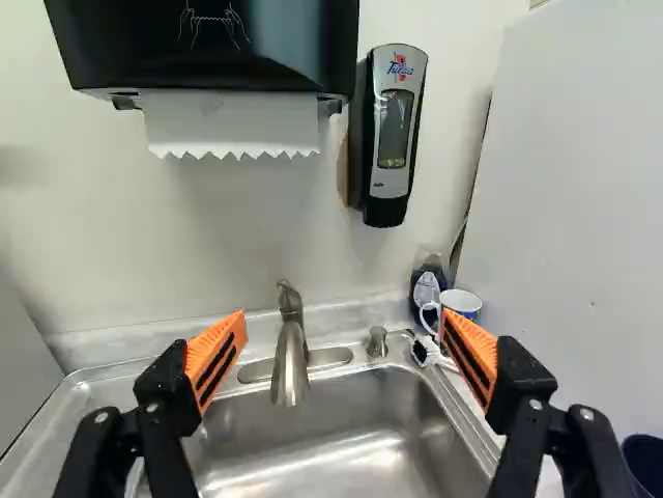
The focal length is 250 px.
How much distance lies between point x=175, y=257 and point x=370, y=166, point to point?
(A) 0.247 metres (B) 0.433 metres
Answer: (B)
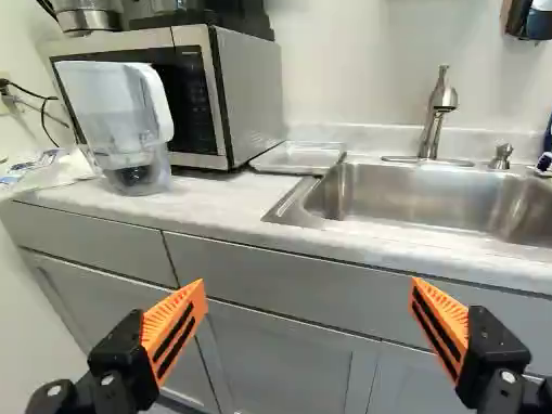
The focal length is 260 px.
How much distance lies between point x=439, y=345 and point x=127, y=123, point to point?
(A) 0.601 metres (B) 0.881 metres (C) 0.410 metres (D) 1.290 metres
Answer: (A)
